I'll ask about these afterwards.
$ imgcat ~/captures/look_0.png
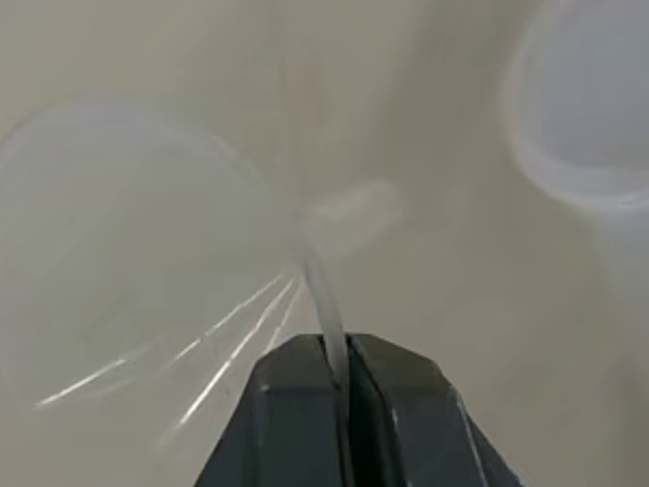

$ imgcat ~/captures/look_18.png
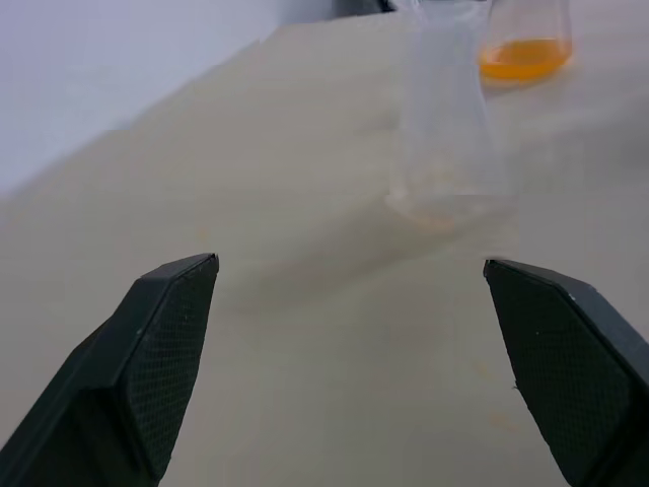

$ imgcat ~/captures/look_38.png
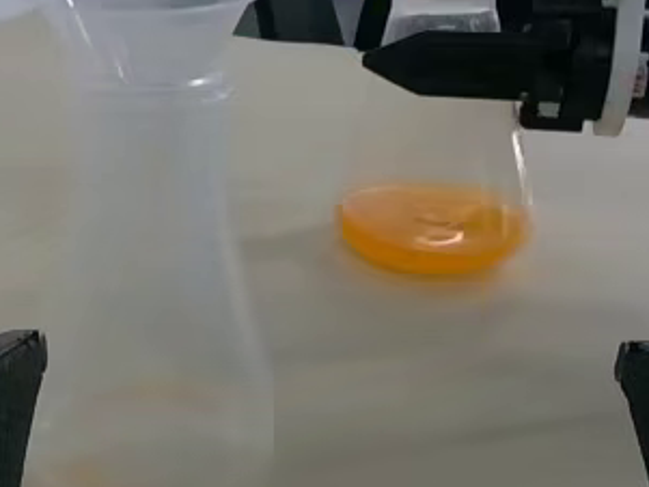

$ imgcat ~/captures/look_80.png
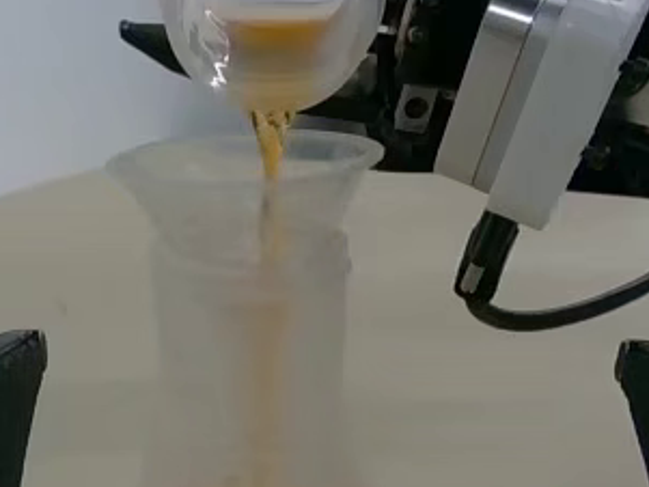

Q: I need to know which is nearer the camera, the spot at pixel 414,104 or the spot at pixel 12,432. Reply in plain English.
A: Weighing the spot at pixel 414,104 against the spot at pixel 12,432 for camera distance, the nearer is the spot at pixel 12,432.
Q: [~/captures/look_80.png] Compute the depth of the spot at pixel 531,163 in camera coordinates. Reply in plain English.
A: The spot at pixel 531,163 sits 180 mm from the camera.
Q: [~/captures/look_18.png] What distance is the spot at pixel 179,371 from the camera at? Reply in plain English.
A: The z-distance from the camera to the spot at pixel 179,371 is 75 mm.
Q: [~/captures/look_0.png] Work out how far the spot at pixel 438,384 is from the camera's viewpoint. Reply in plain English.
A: The distance from the camera to the spot at pixel 438,384 comes out to 77 mm.
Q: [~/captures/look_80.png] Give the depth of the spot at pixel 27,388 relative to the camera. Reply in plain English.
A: The camera sees the spot at pixel 27,388 at a depth of 94 mm.
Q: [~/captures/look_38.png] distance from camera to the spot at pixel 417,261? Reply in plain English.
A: The scene depth at the spot at pixel 417,261 is 389 mm.
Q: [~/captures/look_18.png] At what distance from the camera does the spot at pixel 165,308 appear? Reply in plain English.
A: The spot at pixel 165,308 has a depth from the camera of 69 mm.
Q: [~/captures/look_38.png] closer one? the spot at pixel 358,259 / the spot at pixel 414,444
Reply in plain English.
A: Between the spot at pixel 358,259 and the spot at pixel 414,444, the one more in the foreground is the spot at pixel 414,444.
